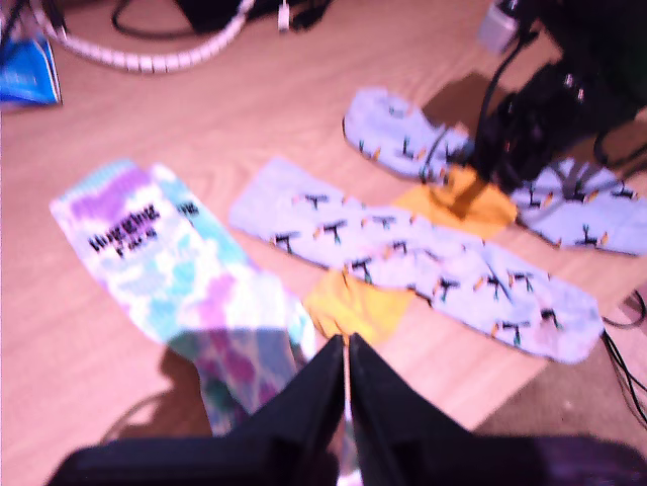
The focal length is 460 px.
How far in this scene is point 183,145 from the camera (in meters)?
0.409

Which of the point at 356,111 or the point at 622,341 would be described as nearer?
the point at 356,111

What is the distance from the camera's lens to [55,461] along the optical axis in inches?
11.32

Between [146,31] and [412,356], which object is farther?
[146,31]

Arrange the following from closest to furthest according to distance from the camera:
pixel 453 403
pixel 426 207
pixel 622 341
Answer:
pixel 453 403 → pixel 426 207 → pixel 622 341

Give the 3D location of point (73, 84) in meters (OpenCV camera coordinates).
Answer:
(-0.239, -0.152, 0.426)

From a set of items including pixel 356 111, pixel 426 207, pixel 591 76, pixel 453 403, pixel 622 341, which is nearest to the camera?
pixel 591 76

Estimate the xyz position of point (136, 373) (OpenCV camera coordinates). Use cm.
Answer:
(-13.3, 8.6, 31.6)

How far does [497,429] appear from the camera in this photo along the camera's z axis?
41.69 inches

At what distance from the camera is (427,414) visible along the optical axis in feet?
0.281

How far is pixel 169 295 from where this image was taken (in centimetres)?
33.2

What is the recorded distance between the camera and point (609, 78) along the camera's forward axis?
291mm

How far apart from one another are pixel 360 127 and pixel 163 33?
22.8cm

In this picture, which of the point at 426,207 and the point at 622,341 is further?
the point at 622,341

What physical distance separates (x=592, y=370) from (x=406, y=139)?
39.84 inches

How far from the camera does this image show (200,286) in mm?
339

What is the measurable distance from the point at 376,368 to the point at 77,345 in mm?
287

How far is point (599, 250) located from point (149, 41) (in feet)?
1.549

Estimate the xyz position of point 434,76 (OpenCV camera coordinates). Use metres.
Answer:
(0.109, -0.181, 0.483)

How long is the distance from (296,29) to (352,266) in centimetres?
29.0

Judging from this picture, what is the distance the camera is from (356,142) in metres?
0.427

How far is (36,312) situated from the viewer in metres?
0.328

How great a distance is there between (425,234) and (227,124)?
0.684 ft
